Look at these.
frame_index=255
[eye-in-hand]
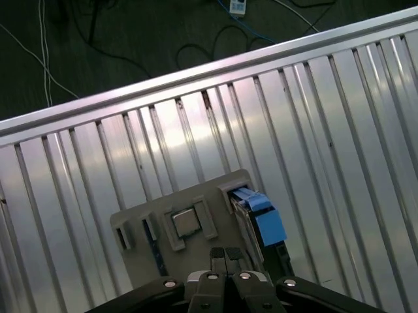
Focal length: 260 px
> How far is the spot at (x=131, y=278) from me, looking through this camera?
About 35.9cm
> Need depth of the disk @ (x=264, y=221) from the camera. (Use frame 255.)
About 21.8cm
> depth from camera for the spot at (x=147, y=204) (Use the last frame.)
About 36.4cm
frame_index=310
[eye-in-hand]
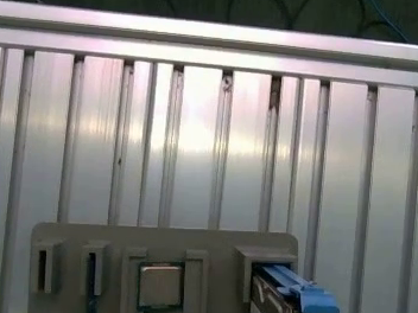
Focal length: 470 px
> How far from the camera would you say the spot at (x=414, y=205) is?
About 38.9cm
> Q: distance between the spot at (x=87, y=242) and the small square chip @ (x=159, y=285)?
About 6.5cm
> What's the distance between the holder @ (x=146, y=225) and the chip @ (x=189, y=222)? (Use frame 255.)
About 5.7cm
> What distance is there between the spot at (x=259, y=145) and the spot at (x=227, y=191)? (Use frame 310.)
About 4.5cm
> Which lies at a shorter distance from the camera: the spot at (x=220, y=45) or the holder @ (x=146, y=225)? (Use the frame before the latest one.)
The holder @ (x=146, y=225)
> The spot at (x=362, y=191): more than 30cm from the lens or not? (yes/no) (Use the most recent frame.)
Yes
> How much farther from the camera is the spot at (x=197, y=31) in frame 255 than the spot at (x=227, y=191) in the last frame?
85.2cm
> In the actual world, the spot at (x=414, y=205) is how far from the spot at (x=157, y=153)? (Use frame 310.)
About 21.5cm
